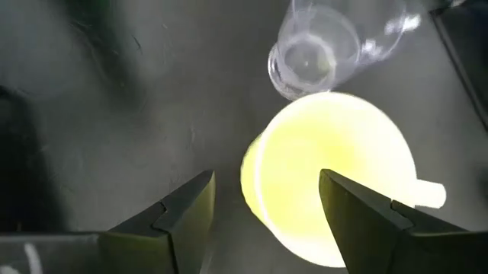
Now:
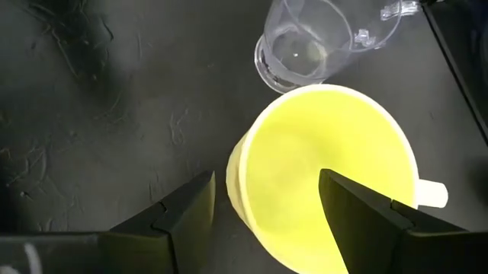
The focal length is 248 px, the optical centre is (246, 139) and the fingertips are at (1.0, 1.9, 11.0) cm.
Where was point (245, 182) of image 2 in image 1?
[259, 179]
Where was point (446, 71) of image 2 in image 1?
[454, 77]
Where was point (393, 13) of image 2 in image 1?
[396, 28]
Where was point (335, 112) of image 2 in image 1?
[340, 119]
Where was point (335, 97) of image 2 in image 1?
[341, 105]
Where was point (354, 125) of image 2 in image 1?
[358, 131]
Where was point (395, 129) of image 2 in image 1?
[397, 134]
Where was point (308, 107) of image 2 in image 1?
[316, 115]
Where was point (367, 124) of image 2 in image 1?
[369, 130]
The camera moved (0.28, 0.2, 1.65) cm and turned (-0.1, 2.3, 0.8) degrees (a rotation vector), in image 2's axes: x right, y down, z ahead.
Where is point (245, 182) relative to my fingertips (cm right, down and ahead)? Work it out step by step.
Match in image 1: (259, 179)
Lens distortion: small
Corrected for the turn = (259, 179) rotated by (0.1, -2.3, -0.8) degrees = (250, 178)
Parallax in x = 250 − 245 = 5 px, too small to triangulate
Depth ≈ 10.2 cm
Right of the camera = (x − centre x) × depth / focal length = (245 − 246) × 10.2 / 248 = 0.0 cm
Down from the camera = (y − centre y) × depth / focal length = (182 − 139) × 10.2 / 248 = 1.8 cm
Offset = (right, down, depth) − fingertips = (0.0, 1.8, 10.2) − (1.0, 1.9, 11.0) = (-1.0, -0.1, -0.8) cm
Would closing now pinch that exact spot? yes
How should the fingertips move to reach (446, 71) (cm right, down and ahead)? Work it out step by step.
Match in image 1: (454, 77)
Lens distortion: small
Corrected for the turn = (454, 77) rotated by (0.1, -2.3, -0.8) degrees = (437, 76)
Parallax in x = 437 − 446 = -9 px, too small to triangulate
Depth ≈ 25.2 cm
Right of the camera ≈ 20.7 cm
Down from the camera ≈ -7.1 cm
Offset = (right, down, depth) − fingertips = (20.7, -7.1, 25.2) − (1.0, 1.9, 11.0) = (19.7, -9.0, 14.2) cm
Would closing now pinch that exact spot? no
